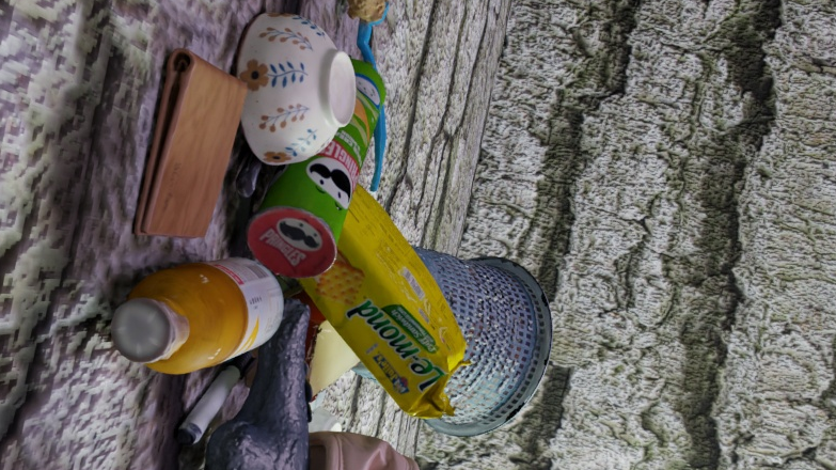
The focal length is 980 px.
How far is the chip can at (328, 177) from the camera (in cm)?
83.3
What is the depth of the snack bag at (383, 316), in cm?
92.4
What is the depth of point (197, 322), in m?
0.60
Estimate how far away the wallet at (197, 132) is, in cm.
62.7
